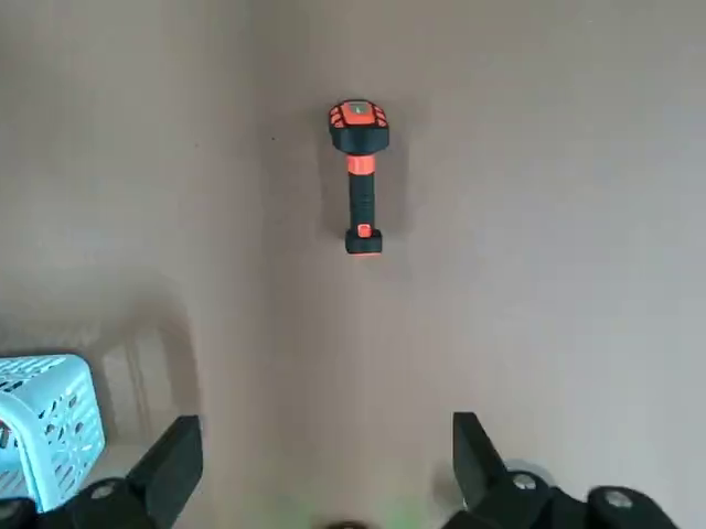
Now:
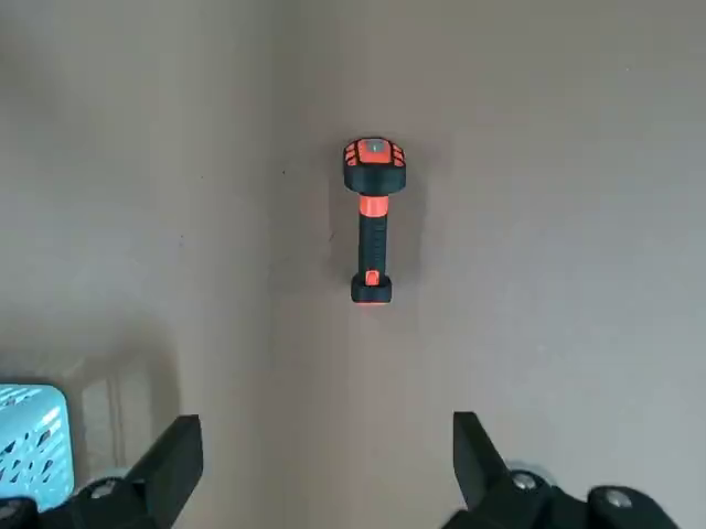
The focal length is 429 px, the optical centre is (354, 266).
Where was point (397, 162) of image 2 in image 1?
[380, 122]
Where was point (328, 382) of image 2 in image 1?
[329, 330]
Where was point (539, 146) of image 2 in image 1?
[510, 97]
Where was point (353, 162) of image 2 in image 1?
[340, 124]
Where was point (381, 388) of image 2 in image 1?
[378, 331]
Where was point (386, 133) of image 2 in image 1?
[368, 95]
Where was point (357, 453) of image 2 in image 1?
[361, 391]
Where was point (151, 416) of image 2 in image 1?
[169, 374]
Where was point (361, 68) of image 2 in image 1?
[339, 32]
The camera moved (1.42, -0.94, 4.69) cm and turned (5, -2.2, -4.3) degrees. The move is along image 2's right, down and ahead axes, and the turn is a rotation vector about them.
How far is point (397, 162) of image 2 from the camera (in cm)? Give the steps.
Match in image 1: (380, 122)
Lens distortion: small
With the camera's turn undone = (380, 122) rotated by (-5, 2.2, 4.3) degrees = (405, 165)
Parallax in x = 405 − 397 = 8 px, too small to triangulate
Depth by eye ≈ 46.2 cm
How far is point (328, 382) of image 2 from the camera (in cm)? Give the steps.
Match in image 1: (329, 330)
Lens distortion: small
With the camera's turn undone = (329, 330) rotated by (-5, 2.2, 4.3) degrees = (339, 367)
Parallax in y = 367 − 382 = -15 px
Pixels from centre = 367 − 266 = 101 px
Depth = (focal length × move down − pixels from centre × move ahead) ÷ parallax = (429 × (-0.94) − 101 × 4.69) ÷ (-15) = (-403.26 − 473.69) ÷ (-15) = -876.95 ÷ (-15) = 58.5 cm
